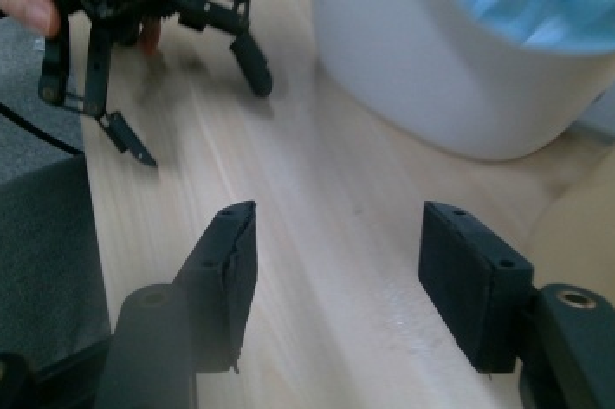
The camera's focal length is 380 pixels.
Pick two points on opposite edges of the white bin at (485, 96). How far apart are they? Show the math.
Physical size: about 15.9 cm
Edges: (318, 44), (584, 108)
Size in pixels = sqrt((584 - 318)^2 + (108 - 44)^2) = 274 px
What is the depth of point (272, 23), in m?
0.30
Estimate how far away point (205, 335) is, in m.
0.07
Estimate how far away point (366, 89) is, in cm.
24.0
